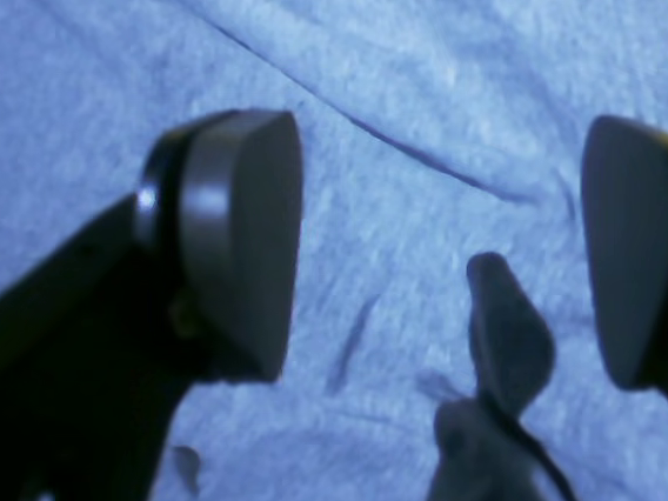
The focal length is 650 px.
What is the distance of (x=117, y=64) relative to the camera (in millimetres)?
289

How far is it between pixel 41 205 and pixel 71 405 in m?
0.238

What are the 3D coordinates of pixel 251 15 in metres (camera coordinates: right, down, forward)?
(-0.032, -0.093, 0.256)

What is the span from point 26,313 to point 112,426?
0.017 metres

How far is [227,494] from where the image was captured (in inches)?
9.18

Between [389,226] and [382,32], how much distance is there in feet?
0.243

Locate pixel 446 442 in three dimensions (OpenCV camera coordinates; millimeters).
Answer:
(35, 58, 198)

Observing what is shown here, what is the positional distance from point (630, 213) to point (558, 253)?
0.366 feet

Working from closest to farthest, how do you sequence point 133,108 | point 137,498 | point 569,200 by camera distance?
point 137,498
point 569,200
point 133,108

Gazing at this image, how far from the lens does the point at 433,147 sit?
22.0cm

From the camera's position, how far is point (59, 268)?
0.270 ft

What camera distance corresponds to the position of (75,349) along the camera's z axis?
0.075 meters

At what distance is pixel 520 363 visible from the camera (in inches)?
7.01

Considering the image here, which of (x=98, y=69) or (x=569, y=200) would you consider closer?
(x=569, y=200)

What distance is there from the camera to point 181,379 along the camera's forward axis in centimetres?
9.4

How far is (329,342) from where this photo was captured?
0.229 meters

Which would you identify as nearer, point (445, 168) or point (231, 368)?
point (231, 368)

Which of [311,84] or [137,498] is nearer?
[137,498]

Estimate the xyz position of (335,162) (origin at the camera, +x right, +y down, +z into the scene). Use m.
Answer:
(0.002, -0.032, 0.238)

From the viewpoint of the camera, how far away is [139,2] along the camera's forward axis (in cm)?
28.7

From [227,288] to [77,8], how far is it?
0.258 meters

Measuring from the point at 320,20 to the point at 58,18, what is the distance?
0.133 m

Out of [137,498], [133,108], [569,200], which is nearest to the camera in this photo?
[137,498]
